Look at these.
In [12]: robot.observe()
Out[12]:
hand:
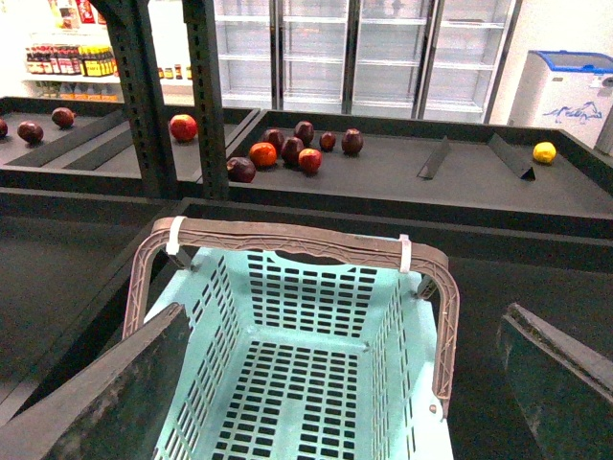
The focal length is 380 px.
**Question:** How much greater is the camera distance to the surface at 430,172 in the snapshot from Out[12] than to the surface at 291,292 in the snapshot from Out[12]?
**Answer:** 65.4 cm

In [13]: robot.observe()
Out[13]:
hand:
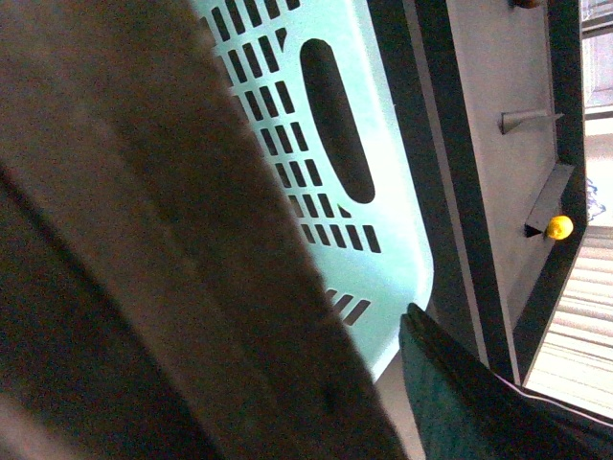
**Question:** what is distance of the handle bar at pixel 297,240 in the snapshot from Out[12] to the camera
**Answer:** 32.8 cm

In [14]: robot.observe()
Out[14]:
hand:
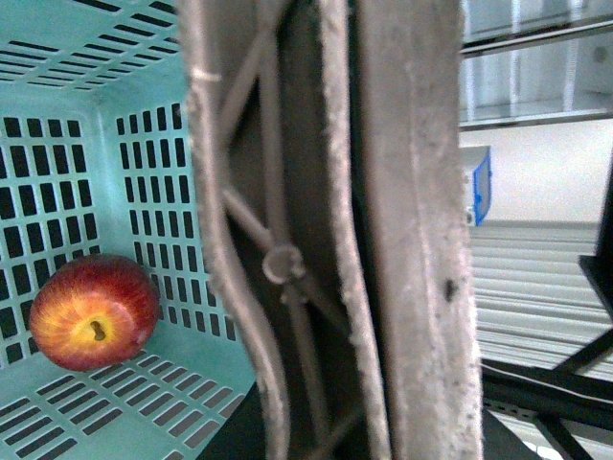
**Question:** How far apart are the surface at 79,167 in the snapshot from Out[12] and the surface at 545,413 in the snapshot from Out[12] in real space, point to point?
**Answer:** 142.6 cm

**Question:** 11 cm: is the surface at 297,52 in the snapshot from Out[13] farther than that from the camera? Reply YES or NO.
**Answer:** YES

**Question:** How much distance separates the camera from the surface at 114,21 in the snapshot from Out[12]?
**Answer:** 69.3 cm

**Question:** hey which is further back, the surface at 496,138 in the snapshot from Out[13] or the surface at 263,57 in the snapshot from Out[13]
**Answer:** The surface at 496,138 in the snapshot from Out[13]

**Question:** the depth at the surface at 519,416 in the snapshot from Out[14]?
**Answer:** 74.5 cm

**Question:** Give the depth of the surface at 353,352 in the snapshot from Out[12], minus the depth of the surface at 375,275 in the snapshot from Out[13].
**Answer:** 30.0 cm

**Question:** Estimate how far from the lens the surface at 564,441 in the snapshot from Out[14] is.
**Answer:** 67.1 cm

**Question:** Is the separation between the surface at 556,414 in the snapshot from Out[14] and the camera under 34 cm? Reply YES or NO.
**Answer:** NO

